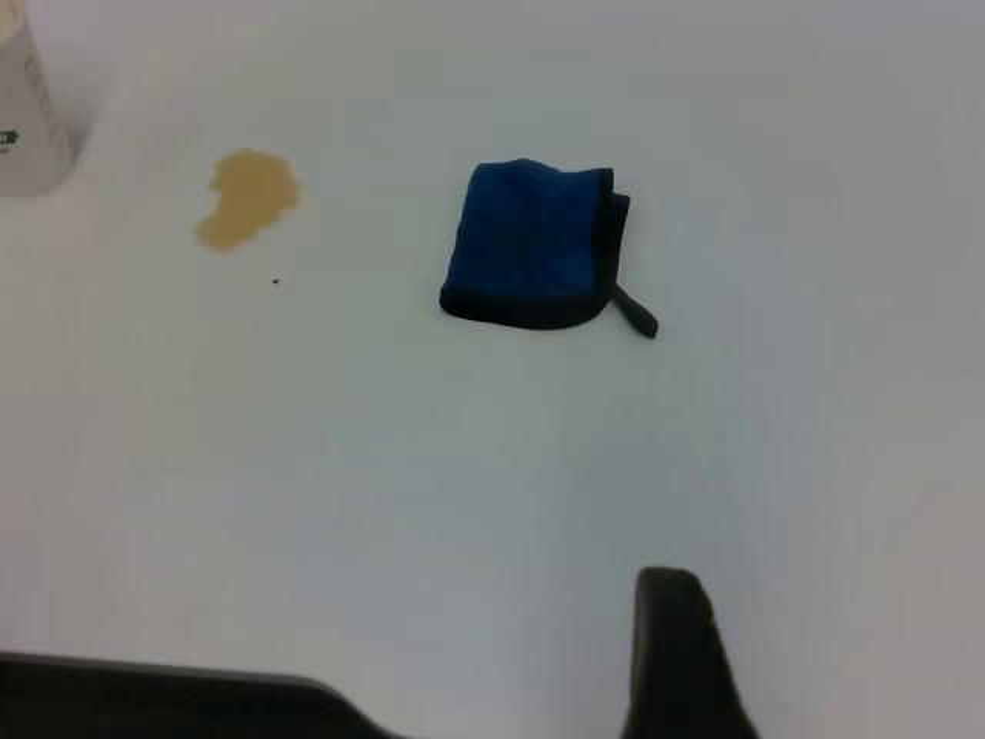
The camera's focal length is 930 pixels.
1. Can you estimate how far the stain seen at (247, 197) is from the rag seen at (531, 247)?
0.201 m.
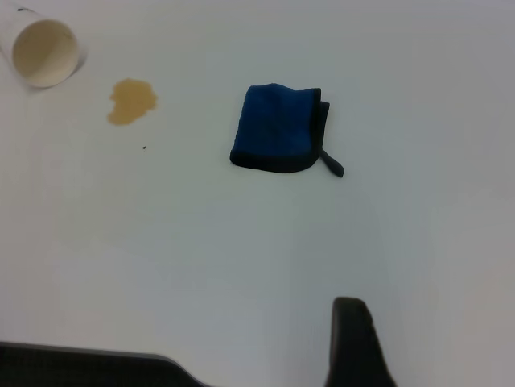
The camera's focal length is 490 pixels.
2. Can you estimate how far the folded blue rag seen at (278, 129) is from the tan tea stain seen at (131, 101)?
0.200 m.
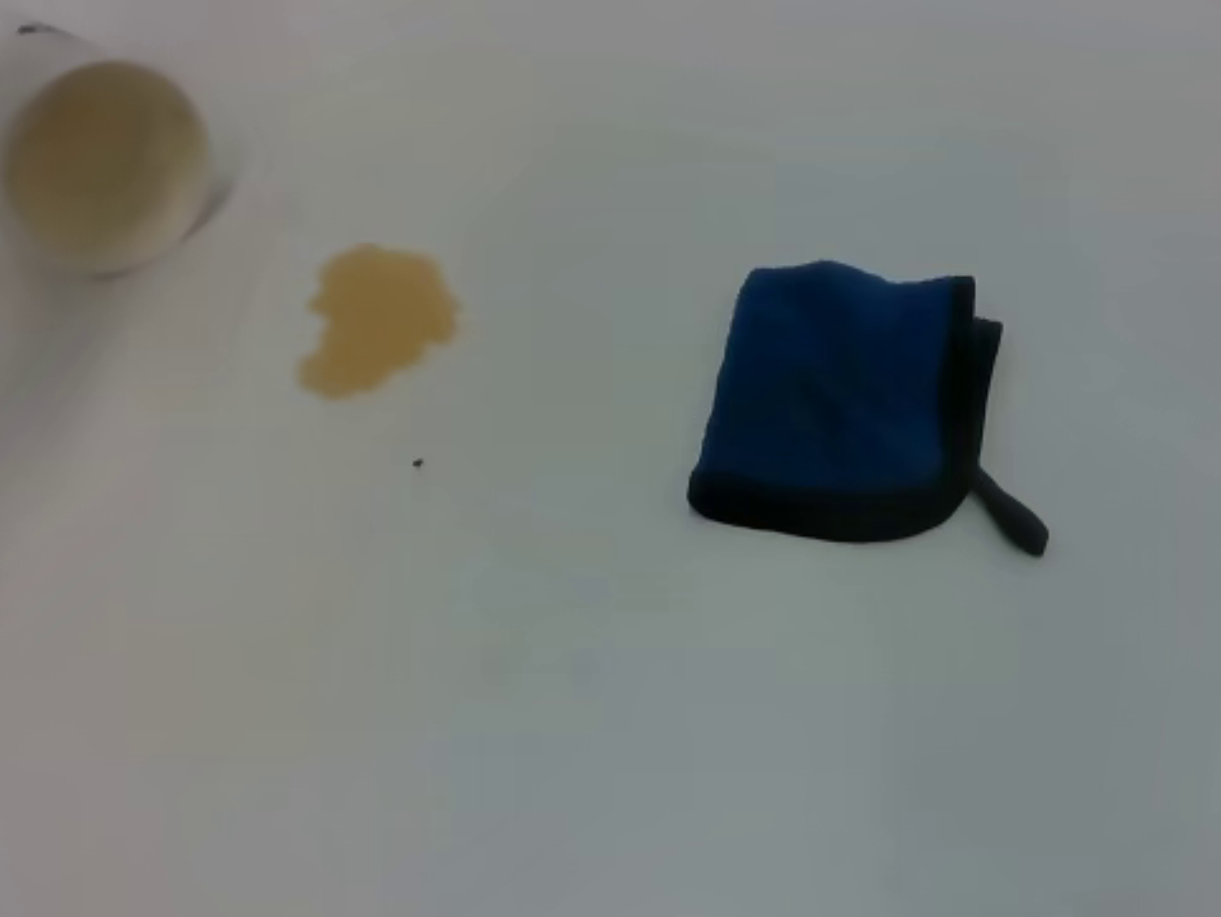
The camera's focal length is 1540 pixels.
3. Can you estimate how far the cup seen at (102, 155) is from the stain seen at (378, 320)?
0.130 m.
